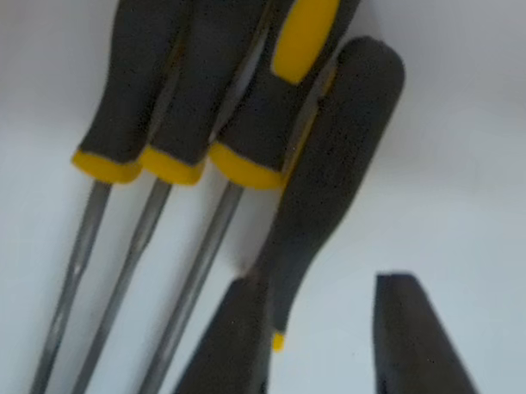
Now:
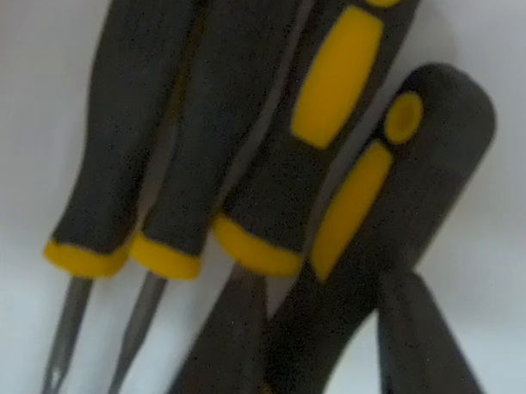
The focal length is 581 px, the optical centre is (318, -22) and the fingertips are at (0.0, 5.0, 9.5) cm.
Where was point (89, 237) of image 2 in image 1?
[109, 147]
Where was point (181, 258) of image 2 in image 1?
[183, 167]
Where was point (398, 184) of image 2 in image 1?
[332, 130]
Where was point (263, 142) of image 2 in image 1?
[250, 80]
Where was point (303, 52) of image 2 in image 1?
[281, 5]
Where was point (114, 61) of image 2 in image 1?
[133, 10]
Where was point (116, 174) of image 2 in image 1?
[133, 98]
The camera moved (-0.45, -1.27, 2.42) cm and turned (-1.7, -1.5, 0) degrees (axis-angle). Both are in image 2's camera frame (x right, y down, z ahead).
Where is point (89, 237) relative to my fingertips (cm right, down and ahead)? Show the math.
Match in image 1: (109, 147)
Lens distortion: small
Corrected for the turn = (109, 147) rotated by (1.7, 1.5, 0) degrees = (128, 127)
Disparity in y = 127 − 237 = -110 px
Pixels from centre = 127 − (-22) = 149 px
Depth = (focal length × move down − pixels from centre × move ahead) / disparity = (581 × (-1.27) − 149 × 2.42) / (-110) = (-737.87 − 360.58) / (-110) = -1098.45 / (-110) = 10.0 cm
Right of the camera ≈ -4.0 cm
Down from the camera ≈ 4.2 cm
From the fingertips = (right, down, depth) − fingertips = (-4.0, 4.2, 10.0) − (0.0, 5.0, 9.5) = (-4.0, -0.8, 0.5) cm
If I closed now, would that point be between the fingertips? maybe
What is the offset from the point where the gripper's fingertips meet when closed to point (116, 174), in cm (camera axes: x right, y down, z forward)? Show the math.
Match in image 1: (133, 98)
Lens distortion: small
Corrected for the turn = (133, 98) rotated by (1.7, 1.5, 0) degrees = (151, 79)
Disparity in y = 79 − 174 = -95 px
Pixels from centre = 79 − (-22) = 101 px
Depth = (focal length × move down − pixels from centre × move ahead) / disparity = (581 × (-1.27) − 101 × 2.42) / (-95) = (-737.87 − 244.42) / (-95) = -982.29 / (-95) = 10.3 cm
Right of the camera ≈ -3.6 cm
Down from the camera ≈ 3.3 cm
From the fingertips = (right, down, depth) − fingertips = (-3.6, 3.3, 10.3) − (0.0, 5.0, 9.5) = (-3.6, -1.7, 0.8) cm
If I closed now, would that point be between the fingertips? no
